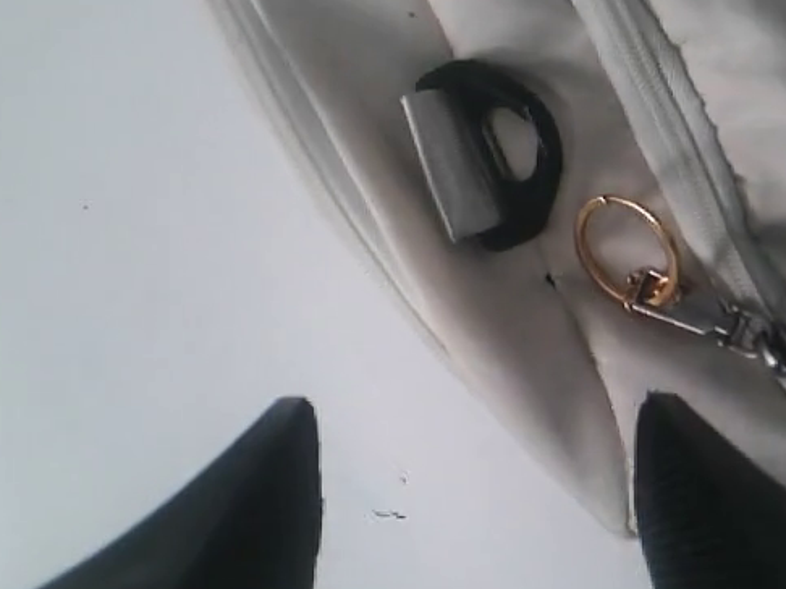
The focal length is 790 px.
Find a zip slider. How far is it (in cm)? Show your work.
Position in the image: (652, 293)
Edges: (581, 211), (746, 357)
Size in pixels = sqrt((746 - 581)**2 + (357 - 211)**2) = 220 px
True size ~ 4.9 cm
Distance = focal length * true size / size in pixels = 790 * 4.9 / 220 = 17.6 cm
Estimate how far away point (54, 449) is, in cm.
39.6
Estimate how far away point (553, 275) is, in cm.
20.0
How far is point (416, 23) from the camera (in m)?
0.191
